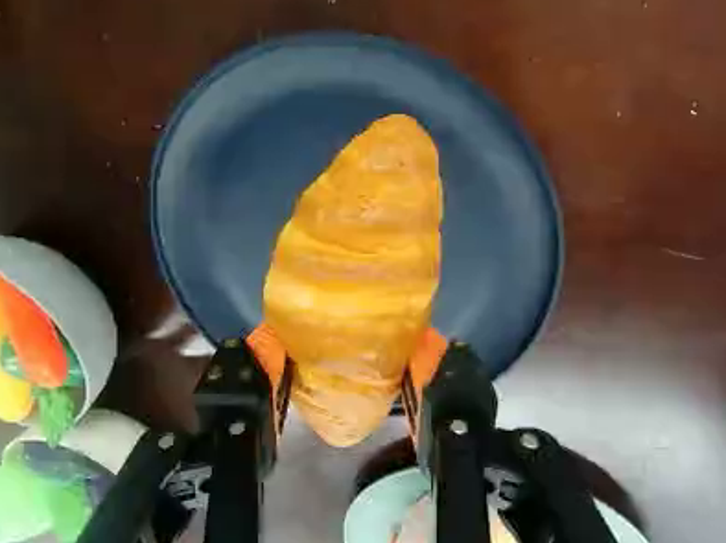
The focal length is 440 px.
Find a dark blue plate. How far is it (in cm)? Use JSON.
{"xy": [498, 231], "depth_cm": 24.5}
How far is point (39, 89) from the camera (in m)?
0.28
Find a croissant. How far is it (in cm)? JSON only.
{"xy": [362, 242], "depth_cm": 13.8}
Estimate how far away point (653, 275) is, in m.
0.24
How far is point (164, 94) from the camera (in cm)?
26.4
